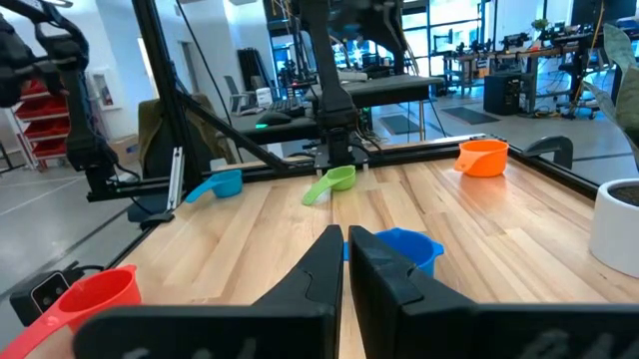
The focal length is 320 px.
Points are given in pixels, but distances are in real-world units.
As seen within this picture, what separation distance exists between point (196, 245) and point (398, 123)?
164.34 inches

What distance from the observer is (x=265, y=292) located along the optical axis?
384 millimetres

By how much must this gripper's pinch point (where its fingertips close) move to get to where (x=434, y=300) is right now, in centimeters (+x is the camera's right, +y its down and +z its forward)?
(1.1, 0.3, -5.0)

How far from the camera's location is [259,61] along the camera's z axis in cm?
510.5

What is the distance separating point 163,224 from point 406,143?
641 mm

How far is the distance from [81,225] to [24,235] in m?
0.502

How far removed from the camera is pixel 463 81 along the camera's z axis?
524.0cm

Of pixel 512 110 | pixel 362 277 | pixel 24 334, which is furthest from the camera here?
pixel 512 110

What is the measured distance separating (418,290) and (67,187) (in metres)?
5.357

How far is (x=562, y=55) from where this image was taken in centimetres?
427.6

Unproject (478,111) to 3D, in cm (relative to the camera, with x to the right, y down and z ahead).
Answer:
(263.2, -115.0, 523.7)

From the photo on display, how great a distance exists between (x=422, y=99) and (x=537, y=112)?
175.27 inches

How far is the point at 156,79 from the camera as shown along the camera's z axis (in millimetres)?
691

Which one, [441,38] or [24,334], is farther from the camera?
[441,38]

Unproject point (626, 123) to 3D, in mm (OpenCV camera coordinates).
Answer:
(302, -57, 313)

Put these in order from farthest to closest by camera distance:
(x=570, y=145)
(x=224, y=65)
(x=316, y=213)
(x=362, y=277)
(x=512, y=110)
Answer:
1. (x=224, y=65)
2. (x=512, y=110)
3. (x=570, y=145)
4. (x=316, y=213)
5. (x=362, y=277)

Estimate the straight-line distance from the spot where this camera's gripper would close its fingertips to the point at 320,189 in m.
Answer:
0.508

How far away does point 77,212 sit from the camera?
3294 mm

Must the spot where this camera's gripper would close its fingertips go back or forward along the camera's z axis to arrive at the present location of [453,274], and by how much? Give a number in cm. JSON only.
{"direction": "forward", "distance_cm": 25.7}

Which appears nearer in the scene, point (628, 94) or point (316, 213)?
point (628, 94)

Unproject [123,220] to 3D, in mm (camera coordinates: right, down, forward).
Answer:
(-1758, 355, 2923)

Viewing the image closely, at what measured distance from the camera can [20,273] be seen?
2.280m

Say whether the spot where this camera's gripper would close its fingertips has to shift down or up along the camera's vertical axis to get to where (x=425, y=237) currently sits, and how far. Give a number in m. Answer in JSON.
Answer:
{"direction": "down", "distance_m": 0.043}

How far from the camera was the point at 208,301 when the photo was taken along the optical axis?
383 millimetres

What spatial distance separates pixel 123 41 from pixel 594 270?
607.4 cm

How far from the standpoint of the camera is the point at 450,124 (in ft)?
15.723

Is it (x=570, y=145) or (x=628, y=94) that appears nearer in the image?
(x=628, y=94)
